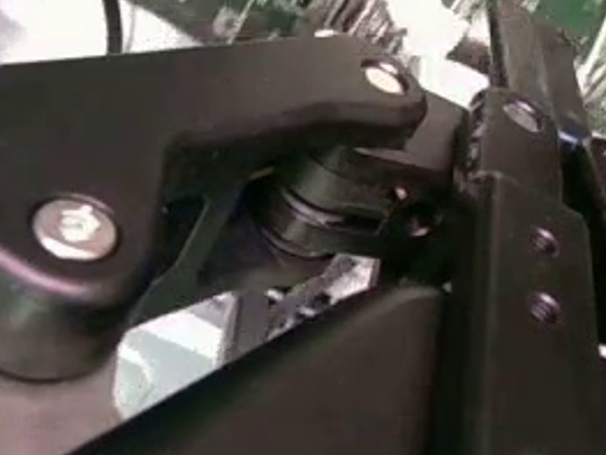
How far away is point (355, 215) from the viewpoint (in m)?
0.113

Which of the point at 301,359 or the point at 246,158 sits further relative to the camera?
the point at 246,158

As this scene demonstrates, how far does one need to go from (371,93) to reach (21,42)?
0.196 metres

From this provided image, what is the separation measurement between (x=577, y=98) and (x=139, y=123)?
0.077 m

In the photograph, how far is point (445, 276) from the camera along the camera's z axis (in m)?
0.095

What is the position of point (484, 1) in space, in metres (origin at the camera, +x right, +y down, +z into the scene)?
(0.047, -0.059, 0.232)

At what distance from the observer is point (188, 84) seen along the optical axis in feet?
0.313

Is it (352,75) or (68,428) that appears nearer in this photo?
(68,428)

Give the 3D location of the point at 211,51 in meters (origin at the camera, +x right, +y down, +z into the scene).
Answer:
(-0.010, -0.019, 0.102)

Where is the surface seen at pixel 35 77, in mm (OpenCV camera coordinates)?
(-24, -14, 86)

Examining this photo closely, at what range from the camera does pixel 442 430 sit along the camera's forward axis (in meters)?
0.071

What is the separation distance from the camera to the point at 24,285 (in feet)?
0.227

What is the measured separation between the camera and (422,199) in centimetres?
11.3

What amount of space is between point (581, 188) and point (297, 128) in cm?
4.2

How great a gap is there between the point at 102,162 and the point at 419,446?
0.116ft

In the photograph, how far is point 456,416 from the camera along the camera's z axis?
0.230 feet

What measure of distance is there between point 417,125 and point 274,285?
0.084ft

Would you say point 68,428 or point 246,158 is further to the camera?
point 246,158

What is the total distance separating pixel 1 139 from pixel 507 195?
0.049 metres

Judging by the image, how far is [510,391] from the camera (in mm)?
72

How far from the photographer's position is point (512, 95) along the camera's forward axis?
124mm
